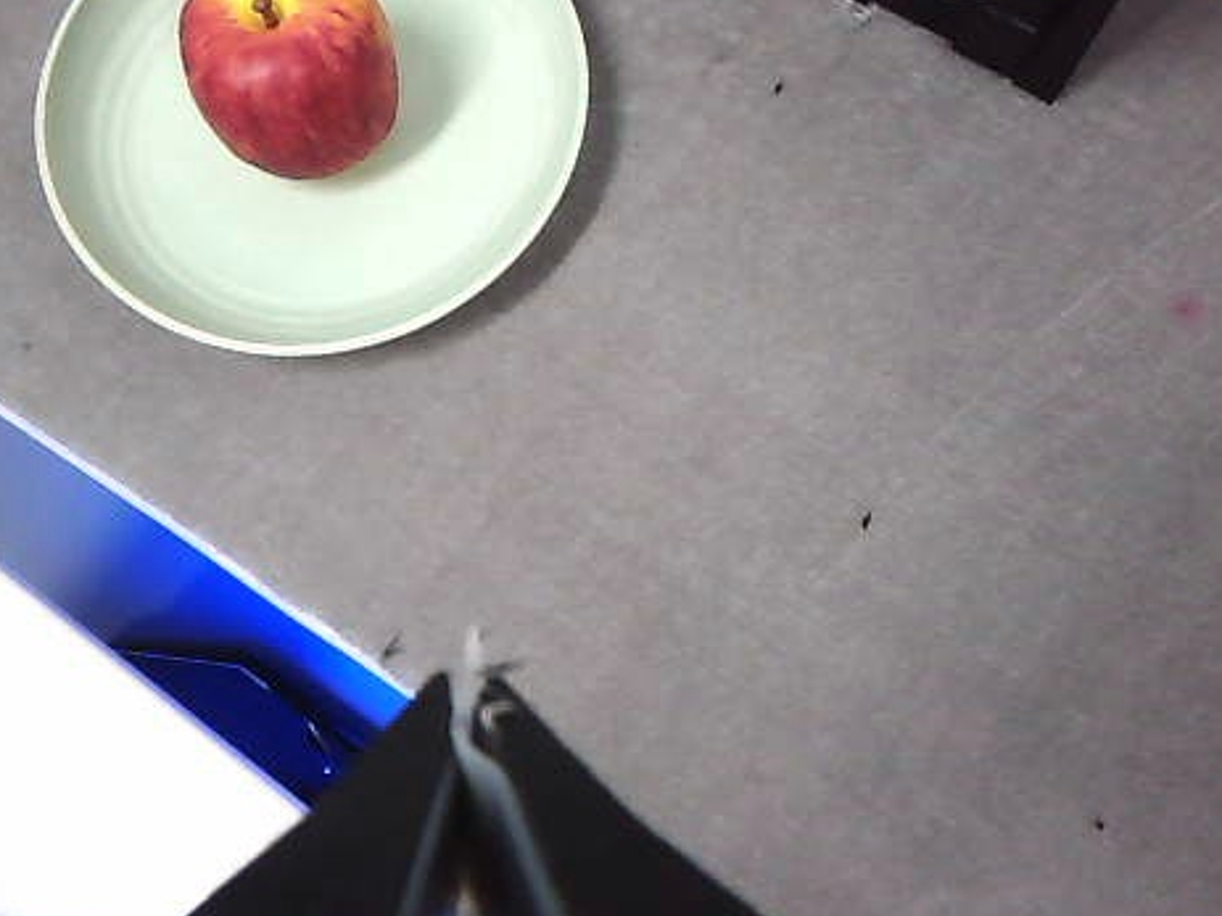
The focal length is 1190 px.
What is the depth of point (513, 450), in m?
0.410
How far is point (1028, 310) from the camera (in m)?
0.410
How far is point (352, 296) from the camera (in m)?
0.423
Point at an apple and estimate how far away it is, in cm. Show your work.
Pixel: (286, 48)
Edges: (192, 95), (390, 29)
Size in pixels = √((390 - 192)² + (95 - 29)²) = 209 px
True size ≈ 6.9 cm
Distance = focal length · true size / size in pixels = 1190 · 6.9 / 209 = 39.3 cm
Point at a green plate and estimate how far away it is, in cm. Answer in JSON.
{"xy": [233, 254], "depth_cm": 42.9}
